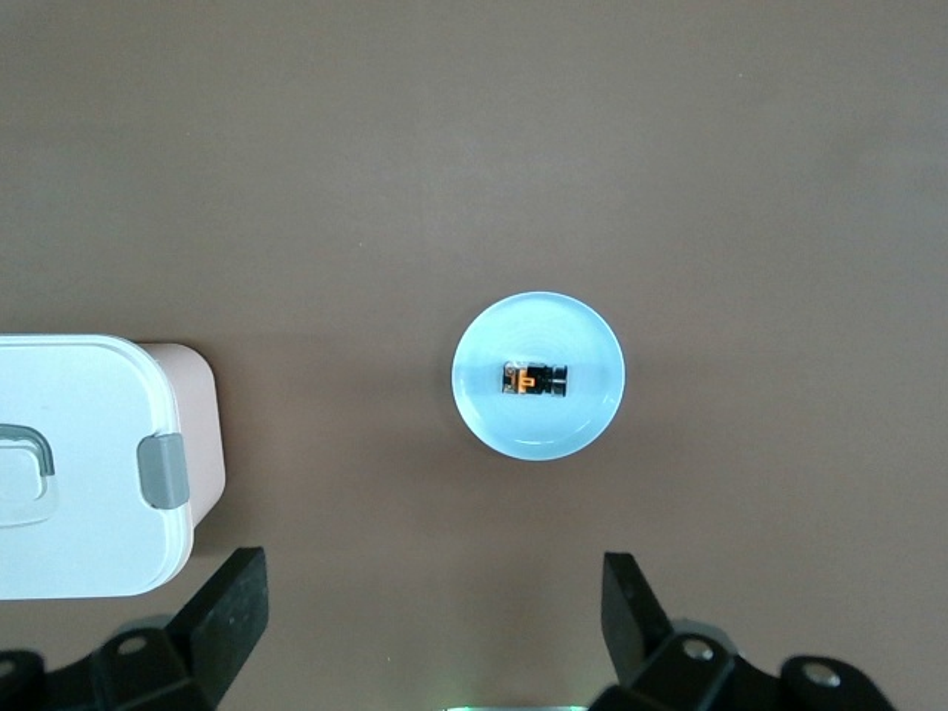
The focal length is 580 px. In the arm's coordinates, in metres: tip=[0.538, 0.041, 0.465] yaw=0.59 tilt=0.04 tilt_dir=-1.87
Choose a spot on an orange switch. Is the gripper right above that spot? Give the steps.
Orange switch: at (536, 378)
Spot straight below the gripper: (476, 353)
Gap right in the picture: about 0.063 m
Gap up in the picture: about -0.024 m
Picture right, in the arm's axes = (cos(yaw), sin(yaw)) = (cos(0.59), sin(0.59)) = (0.831, 0.556)
Picture up, in the arm's axes = (-sin(yaw), cos(yaw)) = (-0.556, 0.831)
Move = gap right * picture right + gap up * picture up = 0.063 * (0.831, 0.556) + (-0.024) * (-0.556, 0.831) = (0.066, 0.015) m
New position = tip + move = (0.538, 0.041) + (0.066, 0.015) = (0.604, 0.056) m
Length of the move = sqrt(0.066^2 + 0.015^2) = 0.068 m
Lined up (within 0.02 m)? 0.068 >= 0.02, so no
